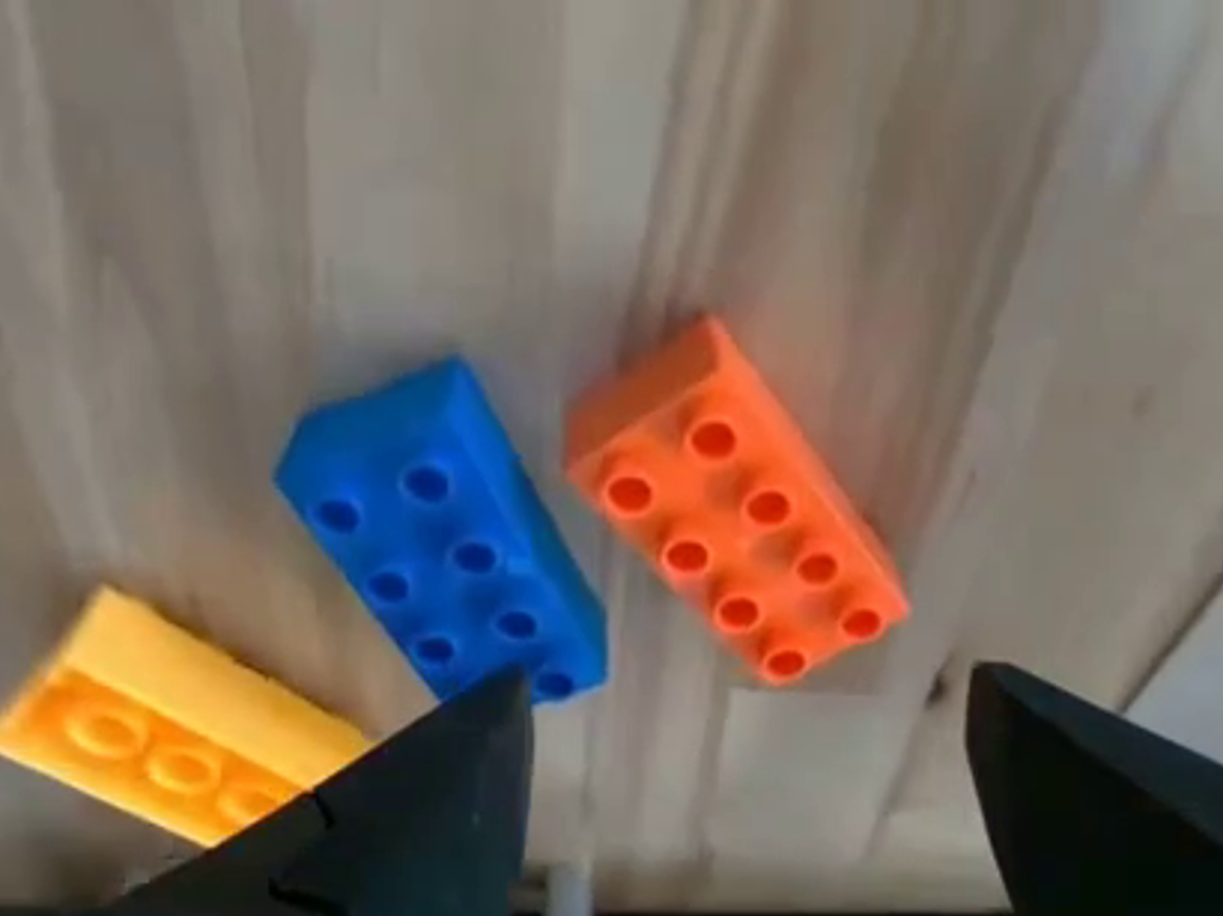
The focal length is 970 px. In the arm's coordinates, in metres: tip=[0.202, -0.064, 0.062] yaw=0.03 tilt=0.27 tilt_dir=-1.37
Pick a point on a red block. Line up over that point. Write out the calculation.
Red block: pixel (735, 499)
Going straight down, the gripper lands at: (718, 453)
Error right in the image ~ 0.003 m
Error up in the image ~ -0.010 m
Image right, in the arm's axes = (cos(yaw), sin(yaw)) = (cos(0.03), sin(0.03)) = (1.000, 0.030)
Image up, in the arm's axes = (-sin(yaw), cos(yaw)) = (-0.030, 1.000)
Move = error right * image right + error up * image up = 0.003 * (1.000, 0.030) + (-0.010) * (-0.030, 1.000) = (0.003, -0.010) m
Target = tip + move = (0.202, -0.064) + (0.003, -0.010) = (0.205, -0.074) m
Distance to move = sqrt(0.003**2 + (-0.010)**2) = 0.010 m
Already lined up (within 0.02 m)? 0.010 < 0.02, so yes
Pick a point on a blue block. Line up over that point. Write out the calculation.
Blue block: pixel (442, 535)
Going straight down, the gripper lands at: (718, 453)
Error right in the image ~ -0.047 m
Error up in the image ~ -0.017 m
Image right, in the arm's axes = (cos(yaw), sin(yaw)) = (cos(0.03), sin(0.03)) = (1.000, 0.030)
Image up, in the arm's axes = (-sin(yaw), cos(yaw)) = (-0.030, 1.000)
Move = error right * image right + error up * image up = -0.047 * (1.000, 0.030) + (-0.017) * (-0.030, 1.000) = (-0.046, -0.018) m
Target = tip + move = (0.202, -0.064) + (-0.046, -0.018) = (0.156, -0.082) m
Distance to move = sqrt((-0.046)**2 + (-0.018)**2) = 0.049 m
Already lined up (within 0.02 m)? 0.049 >= 0.02, so no
